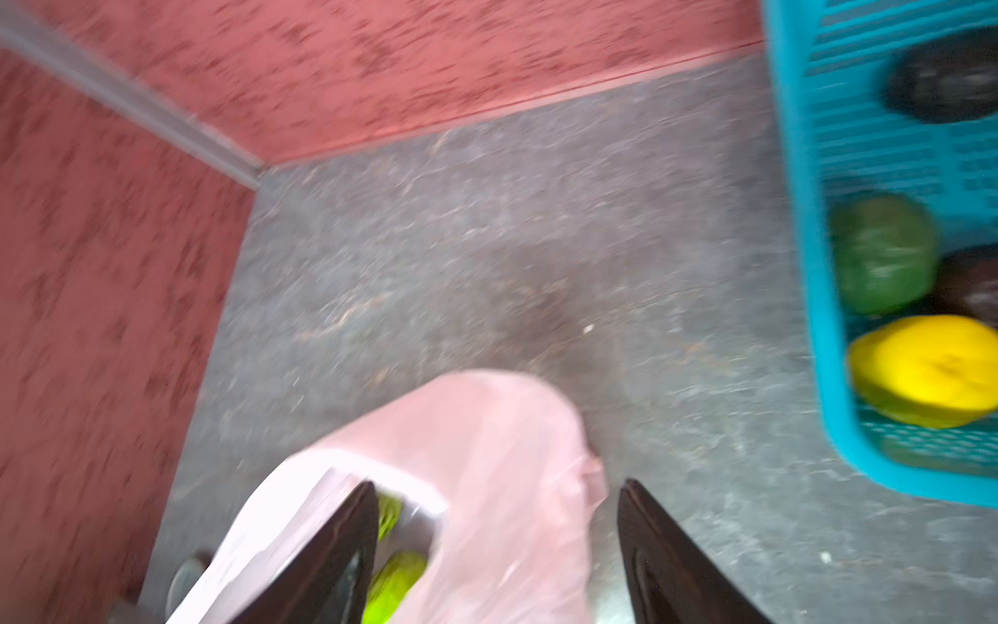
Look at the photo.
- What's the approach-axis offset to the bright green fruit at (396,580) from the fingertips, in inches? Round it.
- 5 in from the fingertips.
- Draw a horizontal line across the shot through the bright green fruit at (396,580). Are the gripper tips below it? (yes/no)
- No.
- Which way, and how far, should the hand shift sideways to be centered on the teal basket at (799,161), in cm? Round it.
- Best guess: 20 cm to the right.
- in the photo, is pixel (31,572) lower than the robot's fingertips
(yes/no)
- Yes.
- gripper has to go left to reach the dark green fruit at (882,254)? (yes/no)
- no
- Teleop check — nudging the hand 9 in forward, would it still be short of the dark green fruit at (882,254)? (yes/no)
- no
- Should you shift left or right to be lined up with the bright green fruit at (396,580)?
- Going by the photo, left.
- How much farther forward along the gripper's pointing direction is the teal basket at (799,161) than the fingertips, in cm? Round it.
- Estimated 18 cm.
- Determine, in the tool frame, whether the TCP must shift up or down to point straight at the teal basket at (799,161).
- In the gripper frame, pointing straight at the teal basket at (799,161) requires the gripper to move up.
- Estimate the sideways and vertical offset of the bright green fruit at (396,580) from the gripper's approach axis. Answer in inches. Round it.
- Go 3 in to the left and 11 in down.
